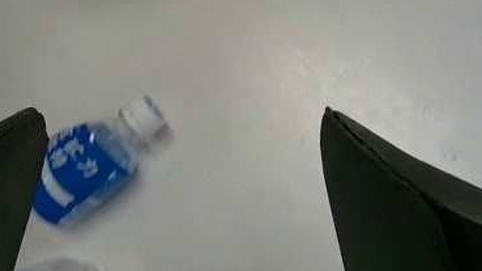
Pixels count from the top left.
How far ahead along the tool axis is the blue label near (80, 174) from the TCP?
3.6 inches from the fingertips.
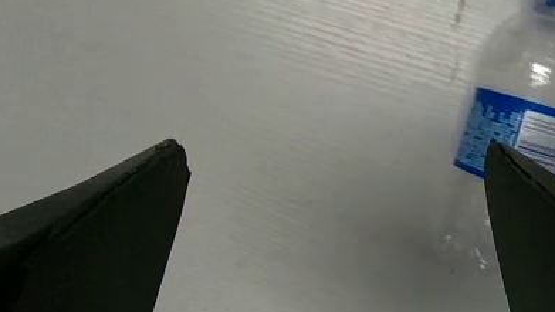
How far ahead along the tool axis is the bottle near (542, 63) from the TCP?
4.3 inches from the fingertips.
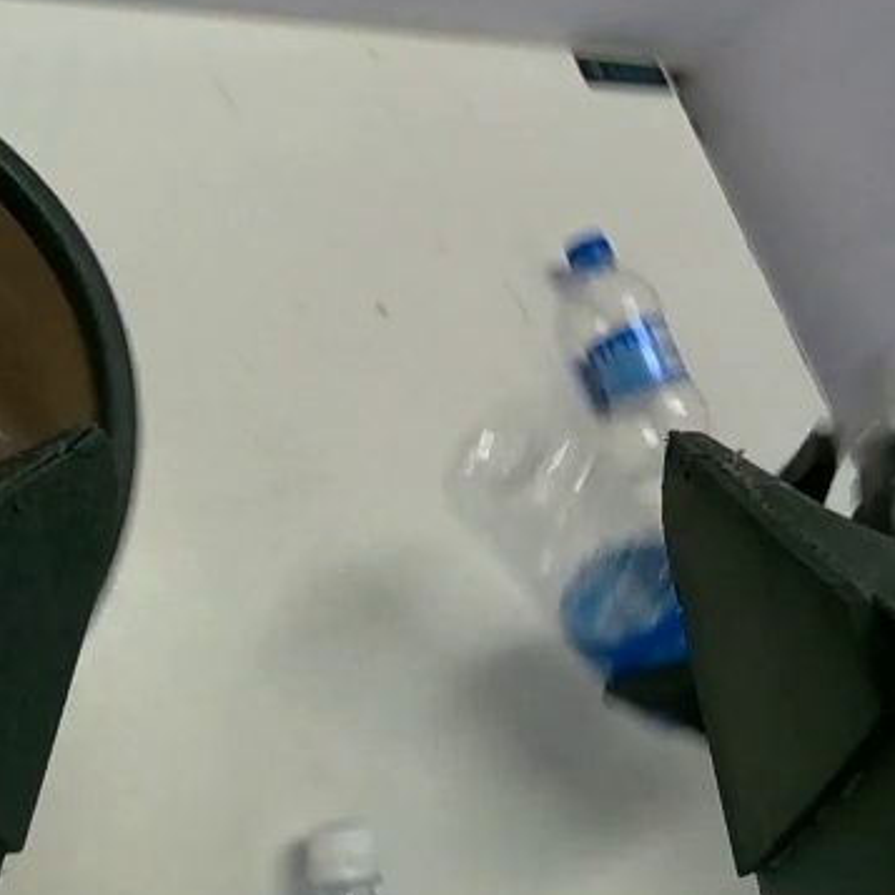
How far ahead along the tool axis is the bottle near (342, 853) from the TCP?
0.6 inches from the fingertips.
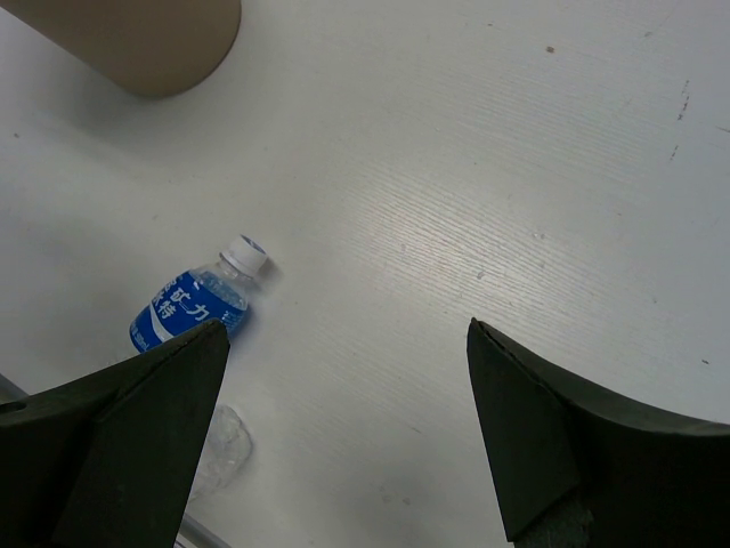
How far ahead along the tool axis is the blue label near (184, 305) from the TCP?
4.3 inches from the fingertips.
